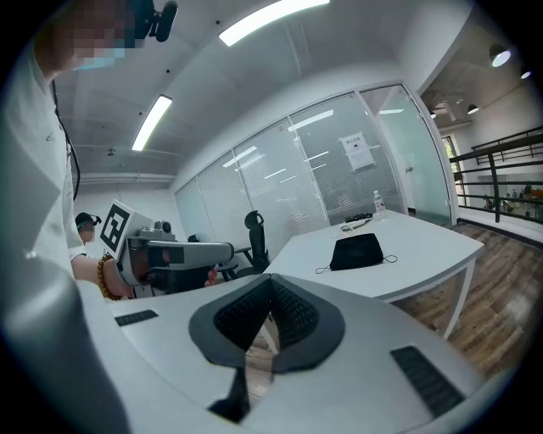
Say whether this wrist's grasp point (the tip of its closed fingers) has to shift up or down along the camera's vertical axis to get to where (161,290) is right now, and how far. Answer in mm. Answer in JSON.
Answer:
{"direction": "down", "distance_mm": 41}

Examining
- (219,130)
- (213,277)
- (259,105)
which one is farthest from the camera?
(219,130)

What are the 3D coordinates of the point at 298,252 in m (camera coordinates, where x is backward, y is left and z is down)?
(-0.860, -0.183, 0.266)

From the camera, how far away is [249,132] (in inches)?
75.79

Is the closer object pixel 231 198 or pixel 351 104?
pixel 351 104

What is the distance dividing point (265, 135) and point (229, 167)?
846mm

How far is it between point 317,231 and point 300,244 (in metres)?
0.287

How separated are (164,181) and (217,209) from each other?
2.081 meters

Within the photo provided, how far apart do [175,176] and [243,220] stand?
2485 mm

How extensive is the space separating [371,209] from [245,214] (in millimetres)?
1885

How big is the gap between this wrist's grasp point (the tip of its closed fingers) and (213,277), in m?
0.098

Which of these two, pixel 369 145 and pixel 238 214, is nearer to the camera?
pixel 369 145

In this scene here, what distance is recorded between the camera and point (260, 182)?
6.474 feet

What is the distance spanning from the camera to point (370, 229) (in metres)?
0.740

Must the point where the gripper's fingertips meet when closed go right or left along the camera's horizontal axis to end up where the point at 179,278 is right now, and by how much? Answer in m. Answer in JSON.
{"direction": "left", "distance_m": 0.109}

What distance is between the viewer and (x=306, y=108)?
60.04 inches

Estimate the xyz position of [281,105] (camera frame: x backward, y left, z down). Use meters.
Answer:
(-1.667, -0.148, -1.720)

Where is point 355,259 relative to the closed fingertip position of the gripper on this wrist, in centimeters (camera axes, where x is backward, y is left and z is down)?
(-37.0, -36.9, 14.5)

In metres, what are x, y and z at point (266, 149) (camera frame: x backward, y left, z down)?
(-1.854, 0.078, -0.996)

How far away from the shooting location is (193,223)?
276.6 centimetres

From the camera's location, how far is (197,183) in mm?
2541

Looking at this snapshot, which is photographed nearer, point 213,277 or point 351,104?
point 213,277

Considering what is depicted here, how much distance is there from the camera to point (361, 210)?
147.6 cm

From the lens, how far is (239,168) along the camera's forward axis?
208.0 centimetres

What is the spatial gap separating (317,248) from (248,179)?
163.5cm

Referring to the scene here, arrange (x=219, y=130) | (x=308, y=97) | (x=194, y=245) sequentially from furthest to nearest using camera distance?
(x=219, y=130)
(x=308, y=97)
(x=194, y=245)

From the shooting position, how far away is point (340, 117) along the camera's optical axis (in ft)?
4.528
